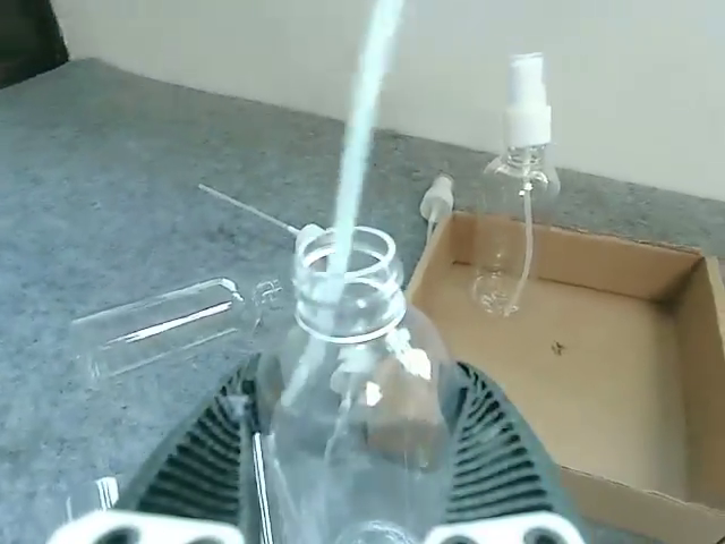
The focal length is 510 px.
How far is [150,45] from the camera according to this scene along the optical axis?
58.9 cm

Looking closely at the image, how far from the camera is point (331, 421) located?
10.6 centimetres

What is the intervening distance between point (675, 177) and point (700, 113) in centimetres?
5.0

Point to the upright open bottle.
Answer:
(351, 272)

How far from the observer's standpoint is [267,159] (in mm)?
458

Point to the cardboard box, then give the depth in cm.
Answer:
(613, 374), 27.3 cm

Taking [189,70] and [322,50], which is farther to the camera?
[189,70]

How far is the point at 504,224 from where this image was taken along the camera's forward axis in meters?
0.284

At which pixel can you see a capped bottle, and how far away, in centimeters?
(523, 170), 25.2 centimeters

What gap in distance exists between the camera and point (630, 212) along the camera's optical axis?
0.375 metres

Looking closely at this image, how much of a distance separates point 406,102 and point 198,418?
0.425m

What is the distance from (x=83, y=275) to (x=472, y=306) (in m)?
0.262

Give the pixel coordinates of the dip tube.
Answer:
(363, 126)

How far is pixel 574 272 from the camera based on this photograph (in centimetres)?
31.7

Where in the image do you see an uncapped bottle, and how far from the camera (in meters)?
(158,328), 0.310 meters

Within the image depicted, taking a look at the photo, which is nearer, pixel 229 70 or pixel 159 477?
pixel 159 477

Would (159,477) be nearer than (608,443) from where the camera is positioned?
Yes

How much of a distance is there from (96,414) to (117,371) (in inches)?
1.09

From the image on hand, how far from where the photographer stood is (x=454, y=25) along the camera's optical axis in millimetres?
416

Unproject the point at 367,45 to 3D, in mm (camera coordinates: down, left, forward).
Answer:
(-204, 7, 462)

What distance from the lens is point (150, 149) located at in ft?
1.583

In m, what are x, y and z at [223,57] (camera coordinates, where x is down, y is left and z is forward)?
(-0.230, 0.162, 0.547)
